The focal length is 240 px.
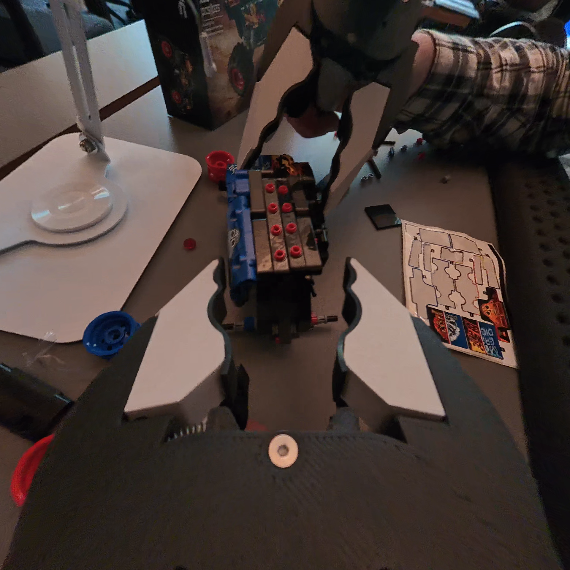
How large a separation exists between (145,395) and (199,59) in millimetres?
335

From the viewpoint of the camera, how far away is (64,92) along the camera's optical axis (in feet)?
1.048

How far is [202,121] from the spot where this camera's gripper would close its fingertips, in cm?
27.5

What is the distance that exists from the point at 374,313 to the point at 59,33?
280mm

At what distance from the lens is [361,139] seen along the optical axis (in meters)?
0.175

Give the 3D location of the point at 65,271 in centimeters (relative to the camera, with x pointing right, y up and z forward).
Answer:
(-17.7, 1.1, 19.3)

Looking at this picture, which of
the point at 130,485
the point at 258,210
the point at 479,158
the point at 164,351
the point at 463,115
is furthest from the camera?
the point at 479,158

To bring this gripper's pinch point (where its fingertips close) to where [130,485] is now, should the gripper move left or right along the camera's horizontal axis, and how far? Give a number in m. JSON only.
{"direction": "left", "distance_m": 0.029}

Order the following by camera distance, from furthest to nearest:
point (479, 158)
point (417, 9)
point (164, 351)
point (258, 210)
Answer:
point (479, 158), point (417, 9), point (258, 210), point (164, 351)

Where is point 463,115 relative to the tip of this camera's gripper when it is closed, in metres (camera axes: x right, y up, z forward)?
(0.215, 0.188, 0.137)

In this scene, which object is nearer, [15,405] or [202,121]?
[15,405]

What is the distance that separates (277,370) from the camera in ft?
0.582

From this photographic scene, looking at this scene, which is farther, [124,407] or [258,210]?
[258,210]

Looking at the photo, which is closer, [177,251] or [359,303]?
[359,303]

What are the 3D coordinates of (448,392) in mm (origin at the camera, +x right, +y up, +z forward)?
(44, -29, 64)

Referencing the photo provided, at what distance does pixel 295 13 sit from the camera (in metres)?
0.157

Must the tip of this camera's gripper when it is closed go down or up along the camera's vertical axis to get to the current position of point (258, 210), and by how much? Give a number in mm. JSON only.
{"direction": "up", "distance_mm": 27}

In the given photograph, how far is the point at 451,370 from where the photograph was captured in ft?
0.229

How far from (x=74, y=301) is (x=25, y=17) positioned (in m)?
0.908

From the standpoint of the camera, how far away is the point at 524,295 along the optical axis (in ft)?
0.731

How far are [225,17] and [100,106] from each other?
0.197m

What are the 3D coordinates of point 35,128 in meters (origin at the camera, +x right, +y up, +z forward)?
(-0.289, 0.181, 0.278)

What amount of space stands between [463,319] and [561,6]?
2.033 meters

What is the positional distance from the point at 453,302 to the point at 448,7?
155.8 cm

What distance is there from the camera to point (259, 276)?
11.9 cm

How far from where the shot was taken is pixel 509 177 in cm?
31.2

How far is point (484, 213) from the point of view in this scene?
29.7cm
